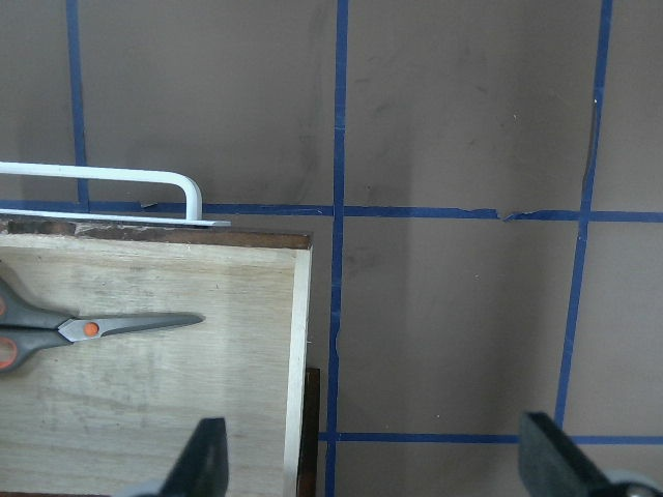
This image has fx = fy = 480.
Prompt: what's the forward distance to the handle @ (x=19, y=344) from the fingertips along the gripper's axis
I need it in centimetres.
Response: 18.1 cm.

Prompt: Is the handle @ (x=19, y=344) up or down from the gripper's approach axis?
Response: Down.

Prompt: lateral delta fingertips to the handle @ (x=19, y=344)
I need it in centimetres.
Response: Left 23.8 cm.

